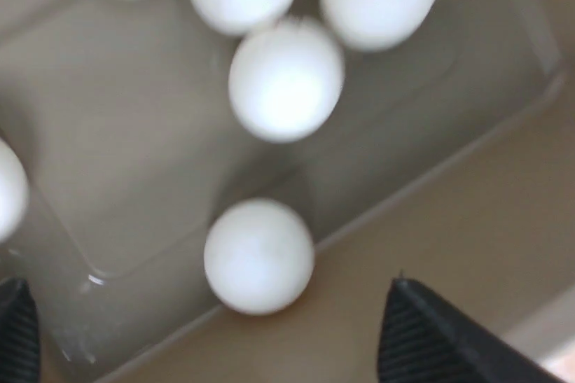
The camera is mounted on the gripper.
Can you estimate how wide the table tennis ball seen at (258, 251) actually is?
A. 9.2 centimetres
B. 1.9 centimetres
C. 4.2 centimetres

C. 4.2 centimetres

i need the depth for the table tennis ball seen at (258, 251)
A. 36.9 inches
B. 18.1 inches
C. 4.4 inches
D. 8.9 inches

D. 8.9 inches

